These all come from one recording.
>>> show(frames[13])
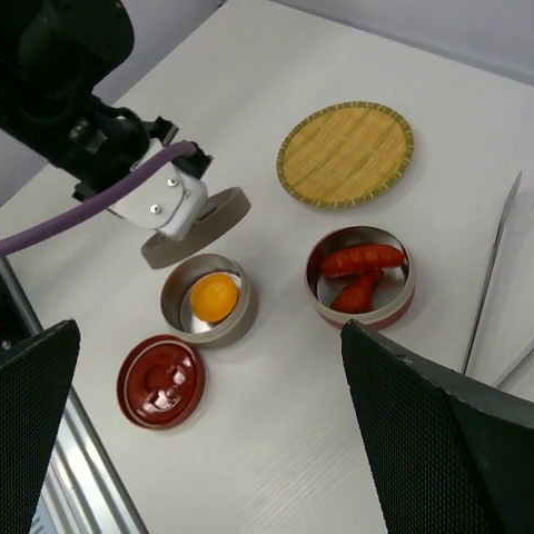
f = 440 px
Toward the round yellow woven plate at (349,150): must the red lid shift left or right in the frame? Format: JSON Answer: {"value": "right"}
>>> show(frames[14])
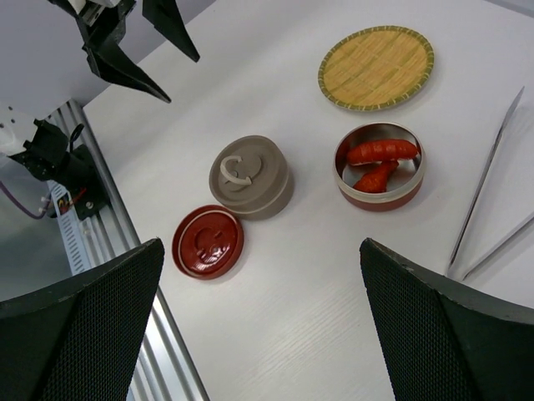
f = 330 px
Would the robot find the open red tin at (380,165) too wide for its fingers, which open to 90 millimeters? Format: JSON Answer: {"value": true}
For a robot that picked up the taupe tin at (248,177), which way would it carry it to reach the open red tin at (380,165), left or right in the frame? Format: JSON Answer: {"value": "right"}
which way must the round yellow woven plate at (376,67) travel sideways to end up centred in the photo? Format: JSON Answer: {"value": "left"}
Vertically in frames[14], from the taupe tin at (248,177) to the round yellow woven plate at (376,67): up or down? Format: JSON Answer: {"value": "up"}
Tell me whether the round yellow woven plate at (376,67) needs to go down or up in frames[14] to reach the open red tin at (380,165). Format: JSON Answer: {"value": "down"}
